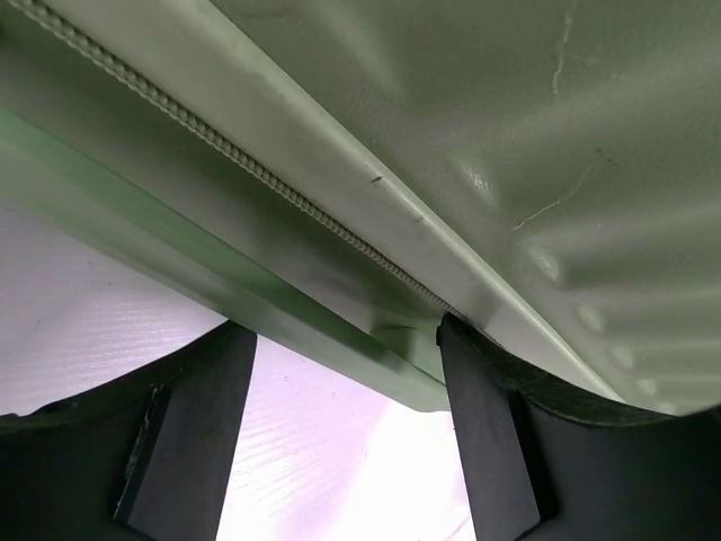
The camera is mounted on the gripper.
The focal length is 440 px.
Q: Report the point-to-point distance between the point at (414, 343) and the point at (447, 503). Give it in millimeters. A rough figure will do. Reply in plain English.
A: As the crow flies, the point at (414, 343) to the point at (447, 503) is 241 mm.
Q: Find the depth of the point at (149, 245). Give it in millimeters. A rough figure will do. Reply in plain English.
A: In camera coordinates, the point at (149, 245) has a depth of 103 mm.
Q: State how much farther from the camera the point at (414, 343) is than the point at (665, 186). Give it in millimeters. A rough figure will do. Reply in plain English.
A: Seen from the camera, the point at (414, 343) lies further off than the point at (665, 186) by about 59 mm.
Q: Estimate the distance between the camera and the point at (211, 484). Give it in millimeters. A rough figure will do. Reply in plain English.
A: The image puts the point at (211, 484) at a depth of 108 mm.
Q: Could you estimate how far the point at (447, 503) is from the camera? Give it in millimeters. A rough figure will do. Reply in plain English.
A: Measured from the camera, the point at (447, 503) is 335 mm away.
